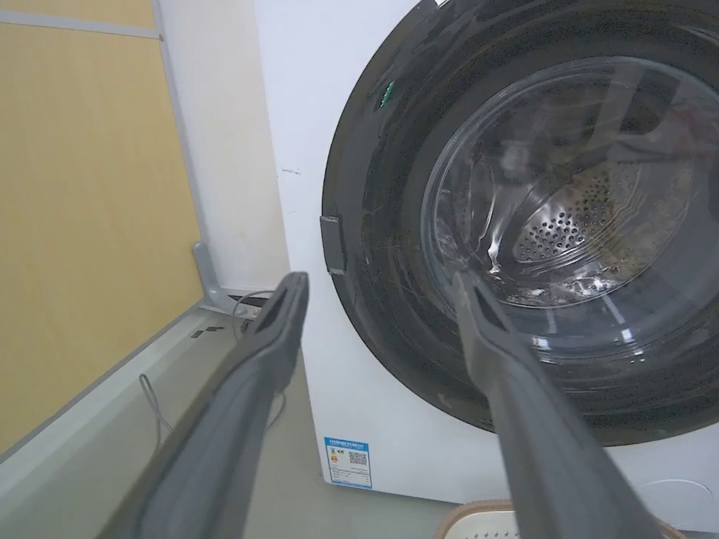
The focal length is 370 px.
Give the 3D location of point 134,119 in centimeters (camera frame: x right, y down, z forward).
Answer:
(-50.0, -33.4, 83.0)

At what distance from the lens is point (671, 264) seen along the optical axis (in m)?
0.354

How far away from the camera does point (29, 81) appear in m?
0.624

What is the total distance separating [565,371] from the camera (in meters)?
0.384

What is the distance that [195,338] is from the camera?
109.8cm

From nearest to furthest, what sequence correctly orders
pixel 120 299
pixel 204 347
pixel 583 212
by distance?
pixel 583 212, pixel 120 299, pixel 204 347

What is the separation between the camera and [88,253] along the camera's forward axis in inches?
30.64

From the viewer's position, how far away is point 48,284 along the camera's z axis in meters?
0.713

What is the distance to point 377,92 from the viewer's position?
0.297m

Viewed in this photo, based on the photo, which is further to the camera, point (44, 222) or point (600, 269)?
point (44, 222)

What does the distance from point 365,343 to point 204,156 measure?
809 millimetres

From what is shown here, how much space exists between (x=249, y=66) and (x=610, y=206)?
82.4cm

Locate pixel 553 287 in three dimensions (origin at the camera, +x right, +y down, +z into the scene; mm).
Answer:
(226, 22, 412)

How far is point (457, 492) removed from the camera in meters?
0.540

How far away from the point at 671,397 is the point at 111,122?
3.419 feet

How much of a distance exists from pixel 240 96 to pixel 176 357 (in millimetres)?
699

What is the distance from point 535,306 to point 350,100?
0.309m

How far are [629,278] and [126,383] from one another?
1051mm

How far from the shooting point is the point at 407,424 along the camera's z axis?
502 millimetres

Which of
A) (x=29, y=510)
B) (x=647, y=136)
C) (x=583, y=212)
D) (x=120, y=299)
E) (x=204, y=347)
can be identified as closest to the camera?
(x=647, y=136)

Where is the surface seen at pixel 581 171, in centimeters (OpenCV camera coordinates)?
(22.4, -10.0, 34.9)
